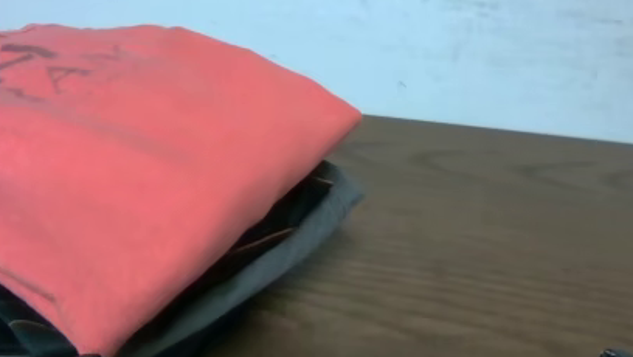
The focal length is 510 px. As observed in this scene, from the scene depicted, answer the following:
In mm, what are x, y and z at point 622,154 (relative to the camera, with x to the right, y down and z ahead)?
(358, -28, 563)

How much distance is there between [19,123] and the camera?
217mm

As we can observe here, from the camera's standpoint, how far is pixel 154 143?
0.222 metres

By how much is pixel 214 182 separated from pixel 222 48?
9.8 cm

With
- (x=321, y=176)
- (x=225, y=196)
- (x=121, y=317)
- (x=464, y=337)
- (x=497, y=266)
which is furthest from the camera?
(x=497, y=266)

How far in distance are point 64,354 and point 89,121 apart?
96 mm

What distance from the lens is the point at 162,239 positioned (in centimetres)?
19.6

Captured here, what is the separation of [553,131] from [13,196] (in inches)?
22.05

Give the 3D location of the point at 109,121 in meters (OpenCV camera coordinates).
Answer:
(-0.089, -0.024, 0.226)

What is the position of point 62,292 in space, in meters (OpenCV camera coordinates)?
(-0.088, 0.040, 0.179)

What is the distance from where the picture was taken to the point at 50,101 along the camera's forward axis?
234mm

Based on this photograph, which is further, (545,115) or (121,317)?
(545,115)

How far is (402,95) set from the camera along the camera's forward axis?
1.924 ft

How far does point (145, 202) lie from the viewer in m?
0.203

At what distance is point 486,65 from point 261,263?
407mm

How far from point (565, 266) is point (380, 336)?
17.4cm

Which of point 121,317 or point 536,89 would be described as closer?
point 121,317

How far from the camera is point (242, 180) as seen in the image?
22.1cm

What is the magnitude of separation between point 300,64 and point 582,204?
334mm

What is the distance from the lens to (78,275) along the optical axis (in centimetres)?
18.2

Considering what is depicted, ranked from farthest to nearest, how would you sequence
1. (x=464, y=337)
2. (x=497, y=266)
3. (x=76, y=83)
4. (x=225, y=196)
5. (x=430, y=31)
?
(x=430, y=31) > (x=497, y=266) > (x=464, y=337) > (x=76, y=83) > (x=225, y=196)

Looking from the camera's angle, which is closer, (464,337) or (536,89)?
(464,337)

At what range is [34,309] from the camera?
0.184 metres
